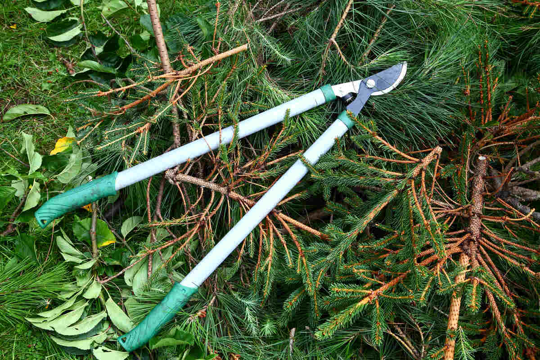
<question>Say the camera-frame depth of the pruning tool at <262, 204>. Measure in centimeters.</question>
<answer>77.0 centimeters, roughly.</answer>
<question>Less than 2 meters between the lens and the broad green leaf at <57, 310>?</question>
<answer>yes</answer>
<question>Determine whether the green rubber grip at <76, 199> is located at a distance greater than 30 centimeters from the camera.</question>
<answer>yes</answer>
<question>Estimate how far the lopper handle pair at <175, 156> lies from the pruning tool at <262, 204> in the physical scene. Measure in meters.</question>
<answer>Best guess: 0.160 meters.</answer>
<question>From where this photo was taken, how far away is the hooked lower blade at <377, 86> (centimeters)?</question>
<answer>About 80.5 centimeters.</answer>
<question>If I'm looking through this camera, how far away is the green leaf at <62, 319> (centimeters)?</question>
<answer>Close to 80.6 centimeters.</answer>
